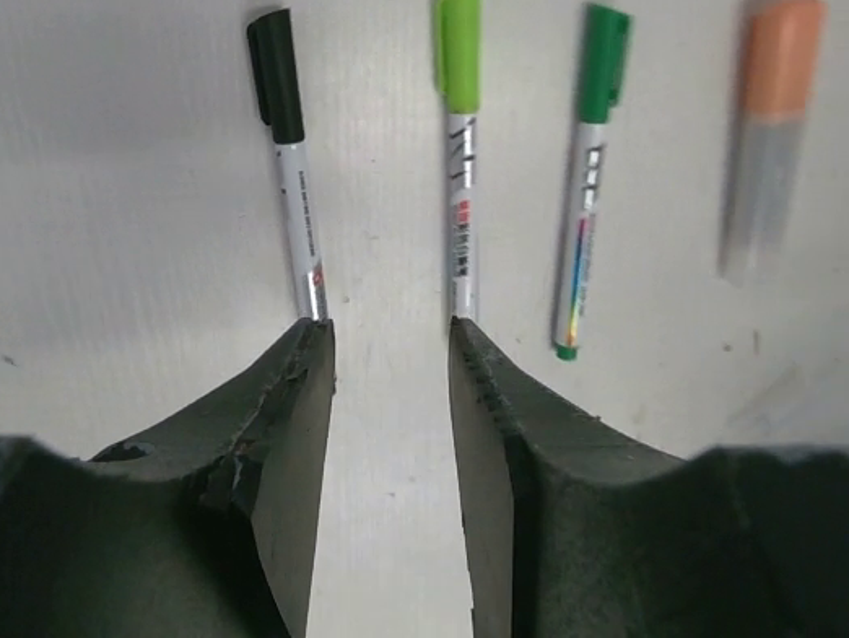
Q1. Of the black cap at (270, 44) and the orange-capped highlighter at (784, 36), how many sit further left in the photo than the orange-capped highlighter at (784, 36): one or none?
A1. One

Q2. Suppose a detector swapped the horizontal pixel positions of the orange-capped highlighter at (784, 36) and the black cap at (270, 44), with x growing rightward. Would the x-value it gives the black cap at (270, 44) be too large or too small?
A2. Too large

